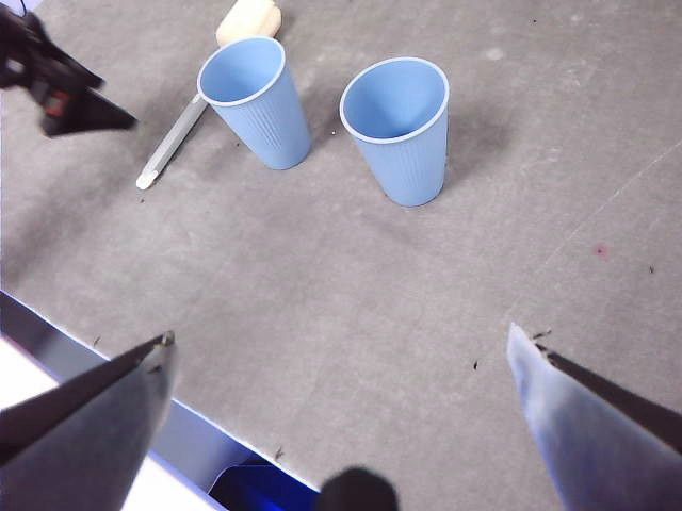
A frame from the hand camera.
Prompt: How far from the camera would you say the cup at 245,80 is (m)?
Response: 0.456 metres.

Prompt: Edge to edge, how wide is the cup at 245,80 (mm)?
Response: 70 millimetres.

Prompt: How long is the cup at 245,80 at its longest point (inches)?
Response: 4.6 inches.

